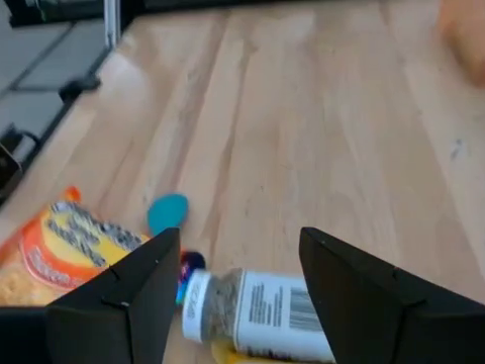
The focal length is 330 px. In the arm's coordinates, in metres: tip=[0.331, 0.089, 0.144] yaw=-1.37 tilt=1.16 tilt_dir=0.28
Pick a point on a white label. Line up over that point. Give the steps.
White label: pixel (259, 307)
Spot straight below the gripper: (260, 345)
Gap right in the image ≈ 0.002 m
Gap up in the image ≈ 0.019 m
Image right, in the arm's axes = (cos(yaw), sin(yaw)) = (cos(-1.37), sin(-1.37)) = (0.199, -0.980)
Image up, in the arm's axes = (-sin(yaw), cos(yaw)) = (0.980, 0.199)
Move = gap right × image right + gap up × image up = 0.002 × (0.199, -0.980) + 0.019 × (0.980, 0.199) = (0.019, 0.002) m
Target = tip + move = (0.331, 0.089) + (0.019, 0.002) = (0.350, 0.091) m
Length of the move = √(0.019² + 0.002²) = 0.019 m
Lined up before moving (within 0.02 m)? 0.019 < 0.02, so yes
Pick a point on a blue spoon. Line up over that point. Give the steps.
Blue spoon: pixel (168, 211)
Spot straight below the gripper: (260, 345)
Gap right in the image ≈ -0.069 m
Gap up in the image ≈ 0.123 m
Image right, in the arm's axes = (cos(yaw), sin(yaw)) = (cos(-1.37), sin(-1.37)) = (0.199, -0.980)
Image up, in the arm's axes = (-sin(yaw), cos(yaw)) = (0.980, 0.199)
Move = gap right × image right + gap up × image up = -0.069 × (0.199, -0.980) + 0.123 × (0.980, 0.199) = (0.107, 0.092) m
Target = tip + move = (0.331, 0.089) + (0.107, 0.092) = (0.438, 0.181) m
Length of the move = √(0.107² + 0.092²) = 0.141 m
Lined up before moving (within 0.02 m)? 0.141 ≥ 0.02, so no
